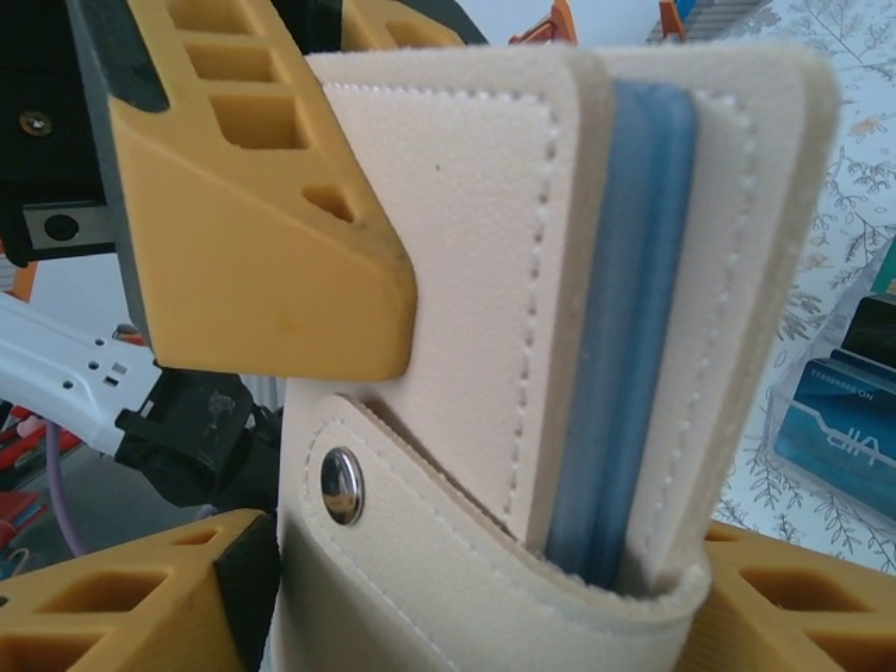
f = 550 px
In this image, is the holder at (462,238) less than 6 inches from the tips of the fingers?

yes

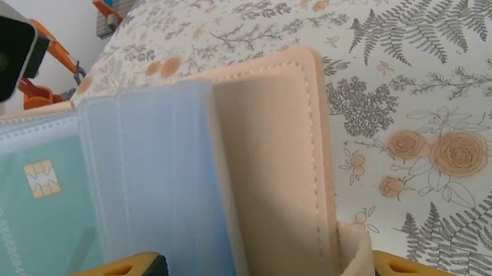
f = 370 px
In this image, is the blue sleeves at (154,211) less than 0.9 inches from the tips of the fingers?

no

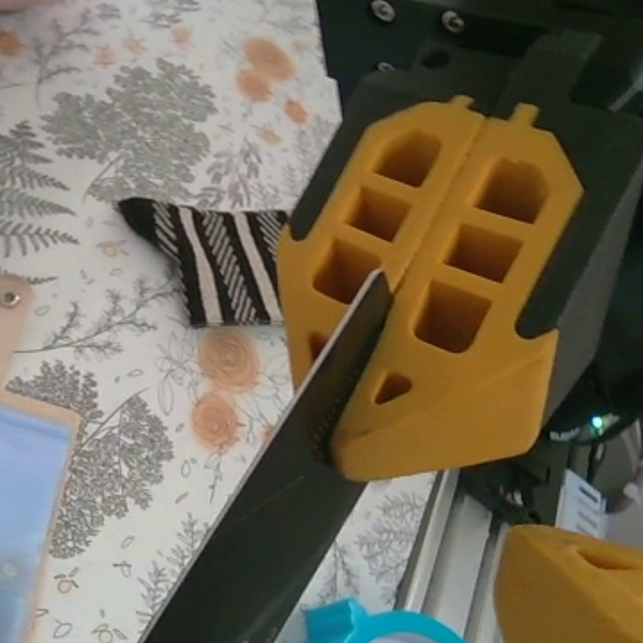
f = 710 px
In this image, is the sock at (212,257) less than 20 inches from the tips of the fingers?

yes

